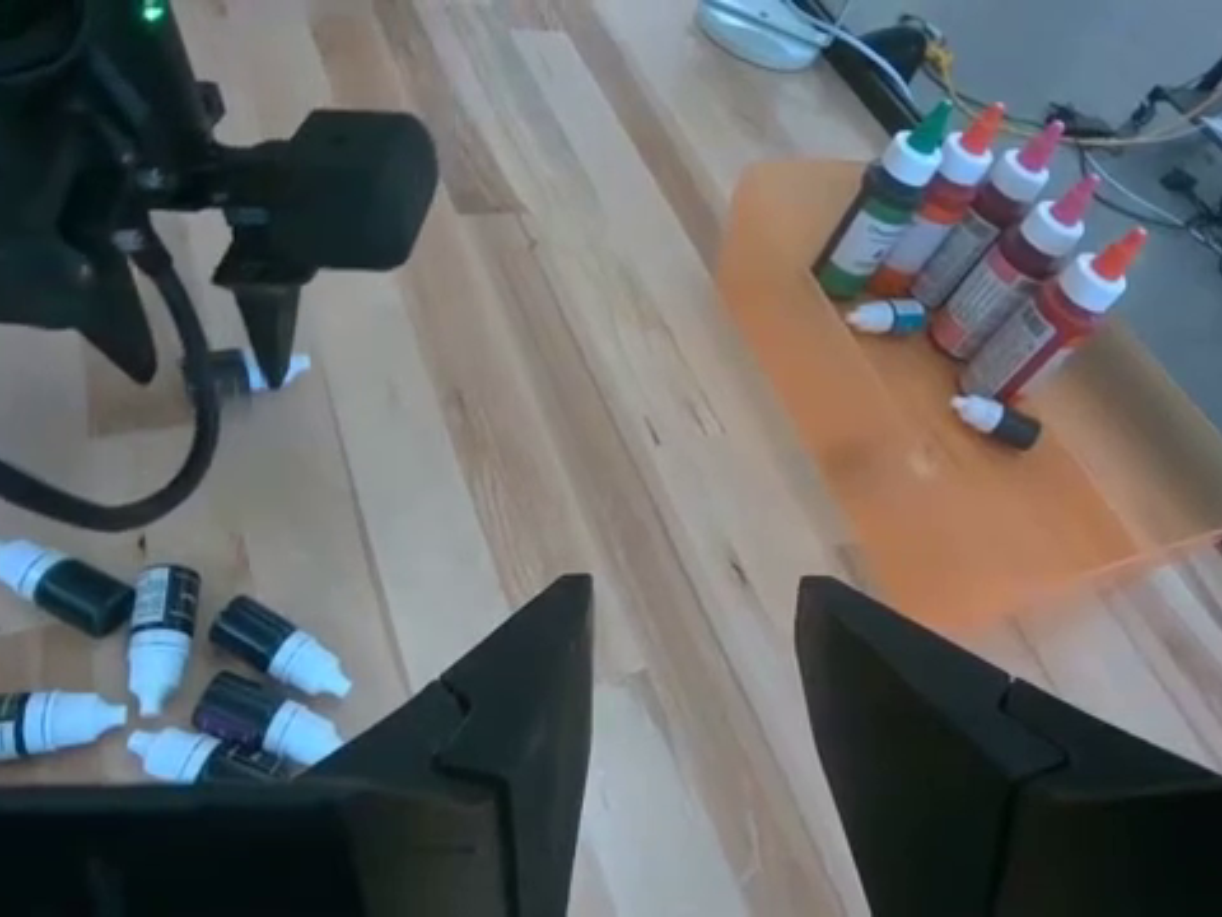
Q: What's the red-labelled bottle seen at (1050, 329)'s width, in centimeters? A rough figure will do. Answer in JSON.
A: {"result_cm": 3}
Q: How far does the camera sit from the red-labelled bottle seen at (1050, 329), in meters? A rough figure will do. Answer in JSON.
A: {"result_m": 0.42}
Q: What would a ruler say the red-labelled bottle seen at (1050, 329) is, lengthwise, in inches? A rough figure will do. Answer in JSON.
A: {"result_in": 4}
